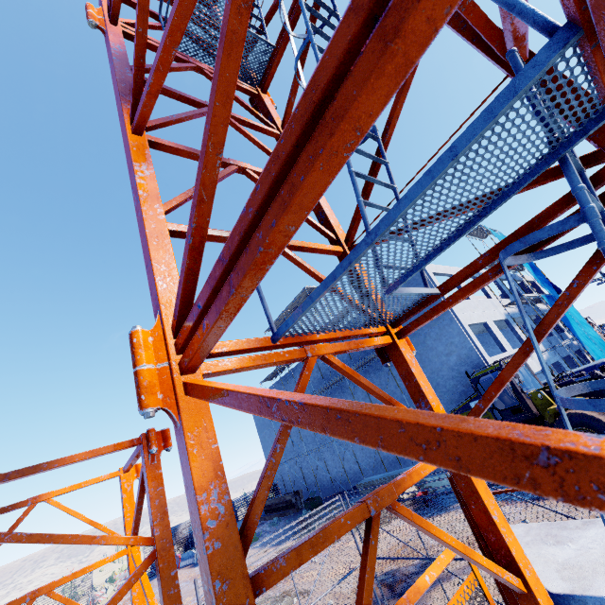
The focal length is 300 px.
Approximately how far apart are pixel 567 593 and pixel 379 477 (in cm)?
1797

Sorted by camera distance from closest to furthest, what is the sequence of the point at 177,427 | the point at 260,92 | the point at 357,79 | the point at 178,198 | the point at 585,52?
the point at 357,79 → the point at 585,52 → the point at 177,427 → the point at 178,198 → the point at 260,92

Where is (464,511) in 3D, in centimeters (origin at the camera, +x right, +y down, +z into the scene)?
(166, 215, 311)

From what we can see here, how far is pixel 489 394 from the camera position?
264 centimetres

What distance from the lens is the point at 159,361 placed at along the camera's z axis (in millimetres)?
1924

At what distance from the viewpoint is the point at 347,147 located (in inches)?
33.6

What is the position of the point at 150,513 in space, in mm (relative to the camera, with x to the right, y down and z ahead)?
(-1787, 2488, 3562)

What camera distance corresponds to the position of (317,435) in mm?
28359

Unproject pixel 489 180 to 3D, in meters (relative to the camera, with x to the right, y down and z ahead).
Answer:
(1.00, -0.66, 1.63)

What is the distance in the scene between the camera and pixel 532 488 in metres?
0.48

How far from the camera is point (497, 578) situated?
2393mm

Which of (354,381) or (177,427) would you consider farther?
(354,381)

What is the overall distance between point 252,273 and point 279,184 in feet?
1.16

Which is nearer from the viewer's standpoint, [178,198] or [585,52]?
[585,52]

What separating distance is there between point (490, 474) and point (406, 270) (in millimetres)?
1882

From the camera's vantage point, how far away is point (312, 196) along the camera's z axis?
38.0 inches

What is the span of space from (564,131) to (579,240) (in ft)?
2.54

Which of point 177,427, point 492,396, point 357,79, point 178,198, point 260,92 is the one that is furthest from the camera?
point 260,92

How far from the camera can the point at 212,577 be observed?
143 cm

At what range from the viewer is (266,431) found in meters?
35.4

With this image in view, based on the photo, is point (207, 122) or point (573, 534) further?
point (573, 534)

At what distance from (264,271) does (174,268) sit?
136 centimetres

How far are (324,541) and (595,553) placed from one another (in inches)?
110
